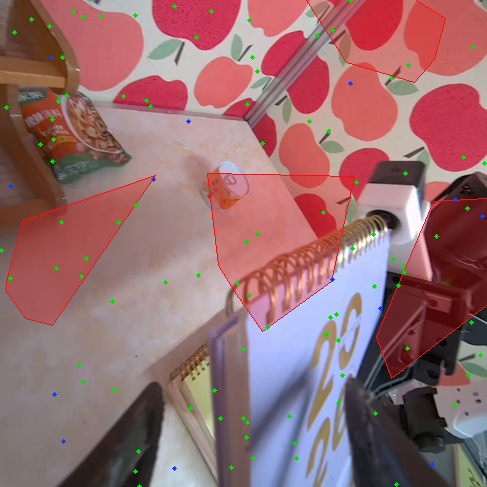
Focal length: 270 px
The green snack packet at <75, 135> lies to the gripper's left.
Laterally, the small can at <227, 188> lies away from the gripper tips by 4.1 cm left.
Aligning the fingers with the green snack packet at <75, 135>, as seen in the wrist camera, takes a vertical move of 3.8 cm up.
